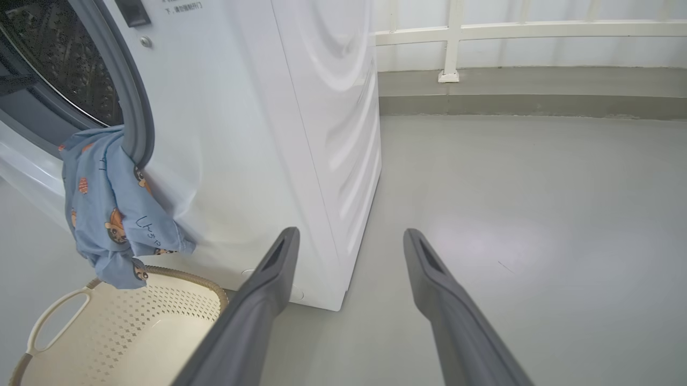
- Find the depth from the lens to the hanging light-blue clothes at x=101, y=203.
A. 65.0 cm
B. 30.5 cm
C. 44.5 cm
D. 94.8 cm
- B
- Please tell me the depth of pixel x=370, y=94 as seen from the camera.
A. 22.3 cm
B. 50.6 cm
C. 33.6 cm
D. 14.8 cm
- B
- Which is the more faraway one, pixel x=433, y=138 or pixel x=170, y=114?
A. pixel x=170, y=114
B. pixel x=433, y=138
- B
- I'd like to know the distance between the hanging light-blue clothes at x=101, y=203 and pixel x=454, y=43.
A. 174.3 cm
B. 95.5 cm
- B
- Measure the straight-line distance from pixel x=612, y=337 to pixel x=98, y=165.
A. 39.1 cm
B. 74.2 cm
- B
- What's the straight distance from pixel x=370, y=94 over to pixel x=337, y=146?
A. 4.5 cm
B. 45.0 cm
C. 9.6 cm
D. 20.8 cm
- D
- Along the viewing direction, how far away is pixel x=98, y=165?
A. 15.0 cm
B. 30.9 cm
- B
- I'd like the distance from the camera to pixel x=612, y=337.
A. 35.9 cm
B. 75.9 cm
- A
